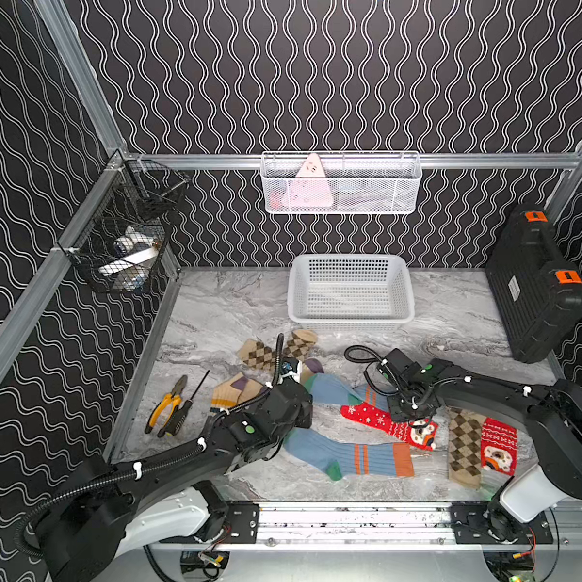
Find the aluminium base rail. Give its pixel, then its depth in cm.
(251, 528), 74.7 cm
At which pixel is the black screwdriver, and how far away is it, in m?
(177, 421), 0.878 m
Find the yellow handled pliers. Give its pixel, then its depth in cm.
(162, 414), 91.0 cm
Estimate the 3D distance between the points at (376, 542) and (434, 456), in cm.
22.9
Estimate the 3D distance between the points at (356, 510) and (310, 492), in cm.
10.7
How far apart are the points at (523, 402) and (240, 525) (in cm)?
60.9
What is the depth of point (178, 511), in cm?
58.1
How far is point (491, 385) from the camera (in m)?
0.562
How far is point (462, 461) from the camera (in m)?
0.837
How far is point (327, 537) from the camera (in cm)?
75.1
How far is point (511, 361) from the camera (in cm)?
100.4
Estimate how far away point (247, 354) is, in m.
1.010
